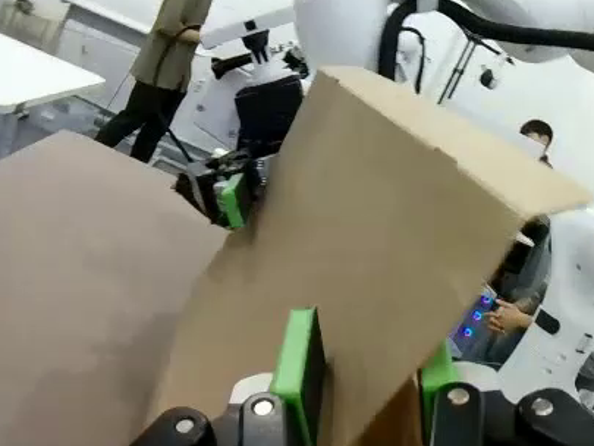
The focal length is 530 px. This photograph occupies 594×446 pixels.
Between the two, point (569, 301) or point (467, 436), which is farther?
point (569, 301)

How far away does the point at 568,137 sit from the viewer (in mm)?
3689

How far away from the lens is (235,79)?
434 millimetres

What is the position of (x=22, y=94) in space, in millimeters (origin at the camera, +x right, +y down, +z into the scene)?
(-491, -215, 837)

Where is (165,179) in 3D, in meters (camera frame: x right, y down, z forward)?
(-0.206, -0.065, 0.808)

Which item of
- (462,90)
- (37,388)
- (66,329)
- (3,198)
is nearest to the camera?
(37,388)

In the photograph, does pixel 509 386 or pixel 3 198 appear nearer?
pixel 3 198

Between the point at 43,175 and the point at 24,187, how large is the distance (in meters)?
0.055

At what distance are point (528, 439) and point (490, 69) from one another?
2962 millimetres

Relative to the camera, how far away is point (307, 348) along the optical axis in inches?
5.49

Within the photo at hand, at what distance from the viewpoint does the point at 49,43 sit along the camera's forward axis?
135.99 inches

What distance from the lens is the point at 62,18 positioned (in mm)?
3600

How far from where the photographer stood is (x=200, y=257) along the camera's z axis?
0.628 metres

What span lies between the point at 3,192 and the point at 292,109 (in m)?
0.353

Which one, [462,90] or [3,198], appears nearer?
[3,198]

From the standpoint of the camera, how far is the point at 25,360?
340 mm

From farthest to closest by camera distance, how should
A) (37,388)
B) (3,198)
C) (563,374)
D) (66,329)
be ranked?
(563,374)
(3,198)
(66,329)
(37,388)

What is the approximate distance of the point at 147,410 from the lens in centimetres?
35.8

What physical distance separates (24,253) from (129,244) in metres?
0.139

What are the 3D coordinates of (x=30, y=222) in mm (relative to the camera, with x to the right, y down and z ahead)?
(-278, 3, 505)

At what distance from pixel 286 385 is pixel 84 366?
30.1cm

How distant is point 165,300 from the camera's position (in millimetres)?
506

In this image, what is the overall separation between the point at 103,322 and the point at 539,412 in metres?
0.397
